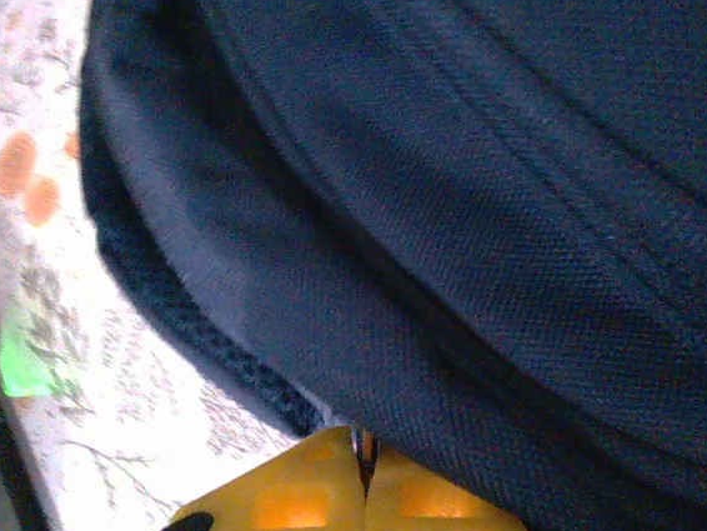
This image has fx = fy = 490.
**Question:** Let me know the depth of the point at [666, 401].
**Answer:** About 6.8 cm.

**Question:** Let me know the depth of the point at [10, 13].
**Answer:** About 32.3 cm.

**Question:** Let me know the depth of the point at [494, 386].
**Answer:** About 7.7 cm.

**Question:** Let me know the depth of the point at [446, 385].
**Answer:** About 7.6 cm.

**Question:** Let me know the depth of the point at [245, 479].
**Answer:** About 7.2 cm.

